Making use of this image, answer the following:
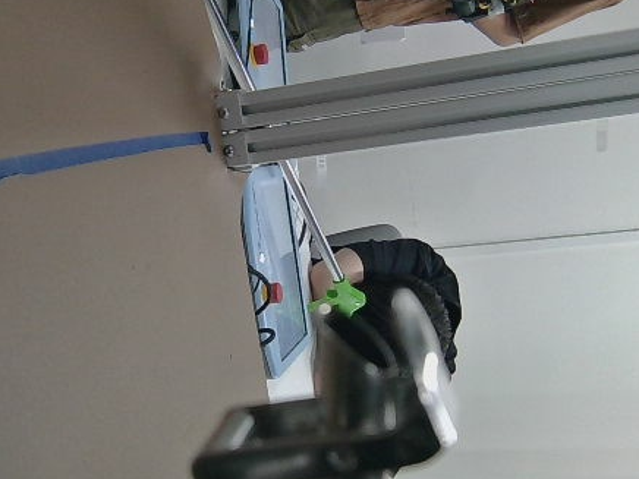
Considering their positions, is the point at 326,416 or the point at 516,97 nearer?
the point at 326,416

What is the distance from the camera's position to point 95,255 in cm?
38.0

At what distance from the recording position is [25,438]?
304mm

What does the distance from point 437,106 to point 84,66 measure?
0.914 ft

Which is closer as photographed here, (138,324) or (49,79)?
(49,79)

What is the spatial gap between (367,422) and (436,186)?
2.40 metres

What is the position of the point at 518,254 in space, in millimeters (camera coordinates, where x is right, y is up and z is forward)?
(725, -55, 2526)

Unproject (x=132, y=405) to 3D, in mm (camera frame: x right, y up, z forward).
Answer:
(-113, -101, 402)

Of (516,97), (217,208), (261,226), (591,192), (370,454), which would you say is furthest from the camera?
(591,192)

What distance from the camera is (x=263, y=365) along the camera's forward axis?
0.66 metres

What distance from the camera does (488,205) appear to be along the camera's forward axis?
98.98 inches

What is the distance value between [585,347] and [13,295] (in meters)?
2.54

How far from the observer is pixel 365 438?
18.4cm

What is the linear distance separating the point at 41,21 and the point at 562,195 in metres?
2.33

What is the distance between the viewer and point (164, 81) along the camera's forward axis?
0.50 meters

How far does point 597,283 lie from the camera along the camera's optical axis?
2492mm

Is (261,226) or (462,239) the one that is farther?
(462,239)

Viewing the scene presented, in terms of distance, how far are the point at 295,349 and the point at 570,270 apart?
1741mm

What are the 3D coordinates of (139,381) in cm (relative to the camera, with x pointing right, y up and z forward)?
(-11.2, -8.9, 41.3)

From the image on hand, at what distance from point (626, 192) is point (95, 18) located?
7.663 feet

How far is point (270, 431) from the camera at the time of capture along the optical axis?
197 millimetres

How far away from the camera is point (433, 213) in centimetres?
255.9

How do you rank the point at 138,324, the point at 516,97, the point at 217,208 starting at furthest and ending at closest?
the point at 217,208, the point at 516,97, the point at 138,324
